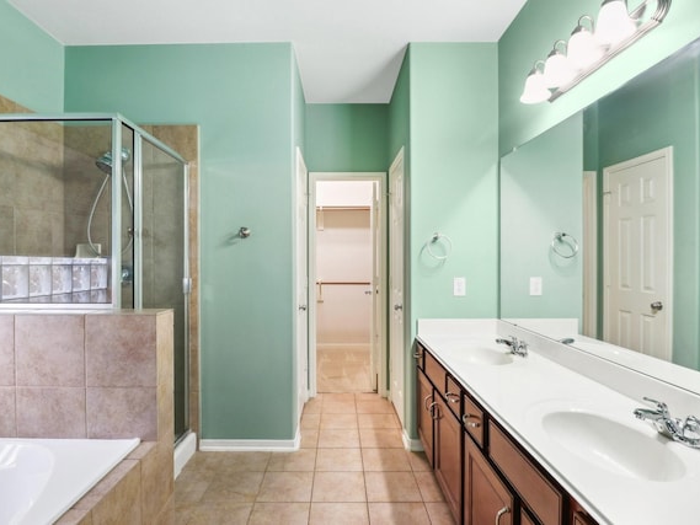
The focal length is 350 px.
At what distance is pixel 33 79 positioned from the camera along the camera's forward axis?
212 cm

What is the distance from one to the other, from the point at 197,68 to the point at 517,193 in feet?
7.32

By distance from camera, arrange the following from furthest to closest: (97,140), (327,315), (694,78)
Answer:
(327,315) → (97,140) → (694,78)

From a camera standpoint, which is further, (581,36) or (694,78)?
(581,36)

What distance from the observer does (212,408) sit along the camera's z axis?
2.30 metres

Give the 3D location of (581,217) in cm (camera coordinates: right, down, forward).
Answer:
(102, -20, 155)

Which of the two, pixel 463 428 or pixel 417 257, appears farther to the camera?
pixel 417 257

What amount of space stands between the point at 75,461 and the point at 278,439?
1308 mm

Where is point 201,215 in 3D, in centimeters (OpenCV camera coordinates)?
(-99, -31, 229)

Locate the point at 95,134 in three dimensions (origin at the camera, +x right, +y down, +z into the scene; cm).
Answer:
(-119, -60, 160)

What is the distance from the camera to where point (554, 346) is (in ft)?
5.59

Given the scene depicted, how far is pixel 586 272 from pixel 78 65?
10.8 ft

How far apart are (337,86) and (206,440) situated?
2833 millimetres

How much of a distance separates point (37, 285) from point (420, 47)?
8.38 feet

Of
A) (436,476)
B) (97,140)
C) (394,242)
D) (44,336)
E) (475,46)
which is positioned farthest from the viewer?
(394,242)

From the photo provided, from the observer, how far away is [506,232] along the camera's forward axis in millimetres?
2190

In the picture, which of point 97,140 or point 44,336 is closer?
point 44,336

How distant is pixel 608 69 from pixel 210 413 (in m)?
2.81

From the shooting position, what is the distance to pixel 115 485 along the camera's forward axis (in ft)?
3.61

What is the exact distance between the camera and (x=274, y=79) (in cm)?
232

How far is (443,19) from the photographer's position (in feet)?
6.82

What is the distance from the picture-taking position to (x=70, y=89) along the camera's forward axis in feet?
7.66

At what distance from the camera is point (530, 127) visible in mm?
1956
